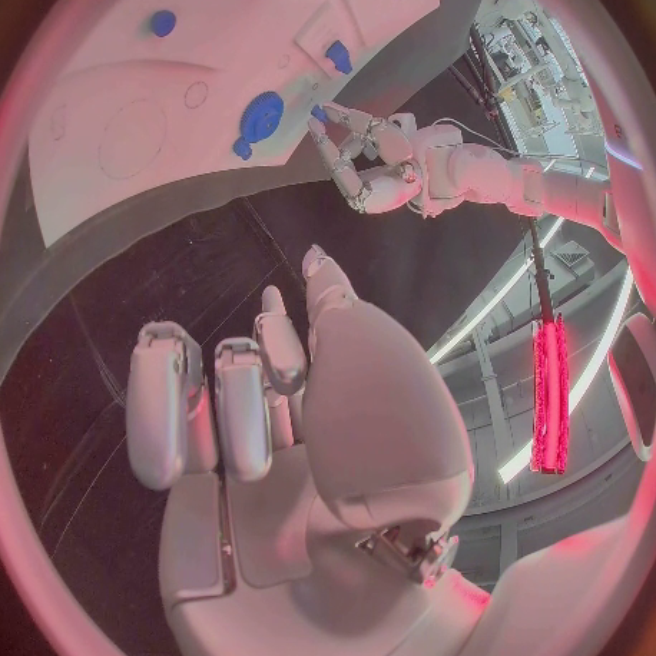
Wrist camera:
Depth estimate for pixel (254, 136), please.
18.8 cm

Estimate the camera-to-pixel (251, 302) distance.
81.3 cm

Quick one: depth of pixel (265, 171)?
31.6 cm

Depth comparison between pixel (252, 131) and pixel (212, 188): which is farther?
Pixel (212, 188)

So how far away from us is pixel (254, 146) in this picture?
22.8 cm

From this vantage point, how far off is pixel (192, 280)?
59.9 cm

